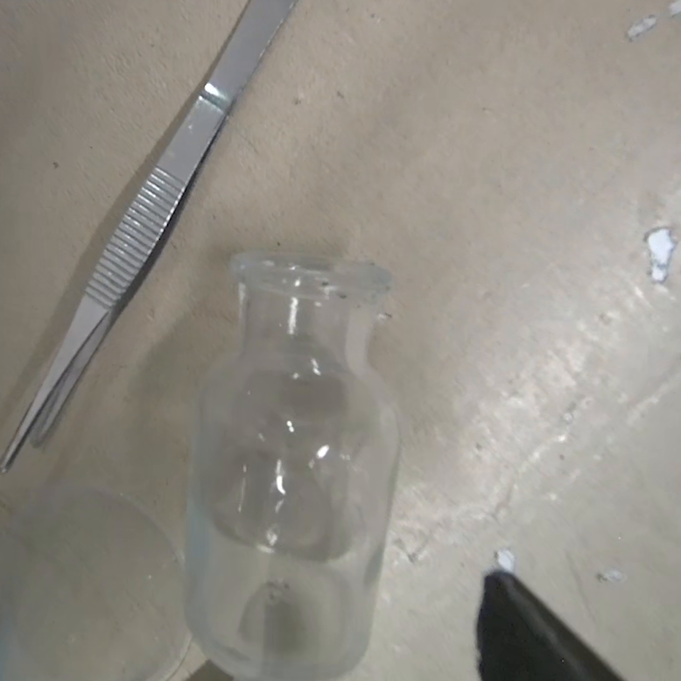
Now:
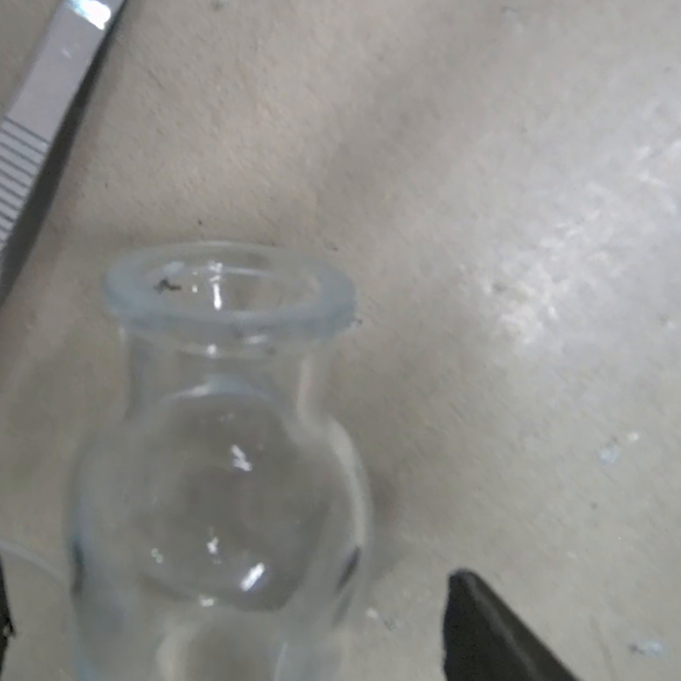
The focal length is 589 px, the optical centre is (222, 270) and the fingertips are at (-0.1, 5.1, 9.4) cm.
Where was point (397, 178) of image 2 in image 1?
[416, 215]
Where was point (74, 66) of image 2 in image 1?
[204, 135]
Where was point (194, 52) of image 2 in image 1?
[280, 130]
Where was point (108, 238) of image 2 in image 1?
[212, 254]
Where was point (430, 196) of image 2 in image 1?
[438, 228]
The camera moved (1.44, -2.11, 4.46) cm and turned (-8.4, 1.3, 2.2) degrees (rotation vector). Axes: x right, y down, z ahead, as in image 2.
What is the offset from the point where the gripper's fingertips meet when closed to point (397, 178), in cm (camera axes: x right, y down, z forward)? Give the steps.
Match in image 1: (416, 215)
Lens distortion: small
With the camera's turn undone = (416, 215) rotated by (8.4, -1.3, -2.2) degrees = (402, 119)
Shift in y = 119 - 178 = -59 px
Pixels from centre = 119 - 270 = -151 px
Depth = (focal length × move down - pixels from centre × move ahead) / shift = (589 × (-2.11) - (-151) × 4.46) / (-59) = (-1242.79 - (-673.46)) / (-59) = -569.33 / (-59) = 9.6 cm
Right of the camera = (x - centre x) × depth / focal length = (397 - 222) × 9.6 / 589 = 2.9 cm
Down from the camera = (y - centre y) × depth / focal length = (178 - 270) × 9.6 / 589 = -1.5 cm
Offset = (right, down, depth) - fingertips = (2.9, -1.5, 9.6) - (-0.1, 5.1, 9.4) = (3.0, -6.6, 0.2) cm
Between the fingers? no
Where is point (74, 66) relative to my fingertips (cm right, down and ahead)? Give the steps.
Match in image 1: (204, 135)
Lens distortion: small
With the camera's turn undone = (204, 135) rotated by (8.4, -1.3, -2.2) degrees = (182, 41)
Shift in x = 182 - 74 = 108 px
Pixels from centre = 182 - 222 = -40 px
Depth = (focal length × move right - pixels from centre × move ahead) / shift = (589 × 1.44 - (-40) × 4.46) / 108 = (848.16 - (-178.4)) / 108 = 1026.56 / 108 = 9.5 cm
Right of the camera ≈ -2.4 cm
Down from the camera ≈ -3.1 cm
Offset = (right, down, depth) - fingertips = (-2.4, -3.1, 9.5) - (-0.1, 5.1, 9.4) = (-2.3, -8.2, 0.1) cm
Between the fingers? no
